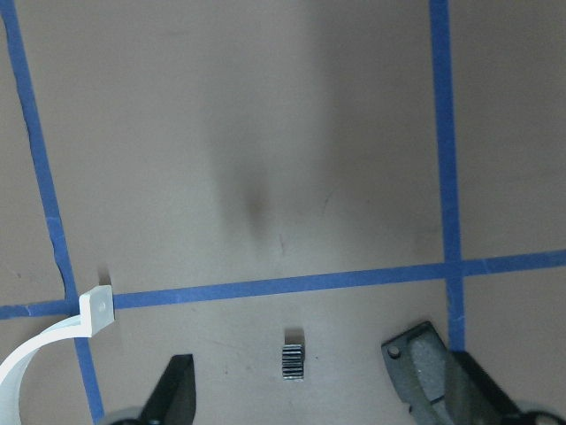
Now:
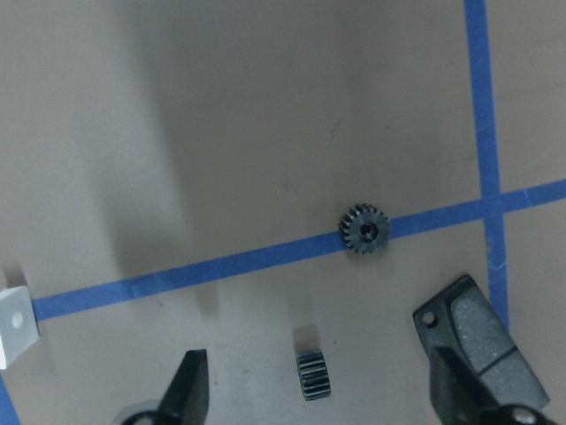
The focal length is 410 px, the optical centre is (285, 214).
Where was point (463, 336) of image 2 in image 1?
[419, 370]
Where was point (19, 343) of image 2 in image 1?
[101, 321]
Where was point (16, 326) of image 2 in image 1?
[100, 310]
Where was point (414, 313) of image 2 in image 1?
[382, 345]
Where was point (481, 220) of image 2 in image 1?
[443, 279]
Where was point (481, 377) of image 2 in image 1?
[433, 406]
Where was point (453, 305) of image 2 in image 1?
[410, 343]
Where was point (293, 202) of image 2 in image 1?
[292, 249]
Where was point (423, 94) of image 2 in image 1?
[397, 179]
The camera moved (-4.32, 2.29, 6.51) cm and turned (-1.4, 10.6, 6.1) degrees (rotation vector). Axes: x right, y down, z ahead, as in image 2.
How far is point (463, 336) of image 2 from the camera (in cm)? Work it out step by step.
Match in image 1: (419, 370)
Lens distortion: small
Without the rotation = (419, 370) rotated by (1.4, -10.6, -6.1) degrees = (353, 342)
Disparity in x = 353 - 463 = -110 px
Pixels from centre = 353 - 285 = 68 px
Depth = (focal length * move right - pixels from centre * move ahead) / disparity = (410 * (-4.32) - 68 * 6.51) / (-110) = (-1771.2 - 442.68) / (-110) = -2213.88 / (-110) = 20.1 cm
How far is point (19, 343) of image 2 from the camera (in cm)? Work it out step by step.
Match in image 1: (101, 321)
Lens distortion: small
Without the rotation = (101, 321) rotated by (1.4, -10.6, -6.1) degrees = (16, 346)
Disparity in x = 16 - 19 = -3 px, too small to triangulate
Depth: about 16.3 cm
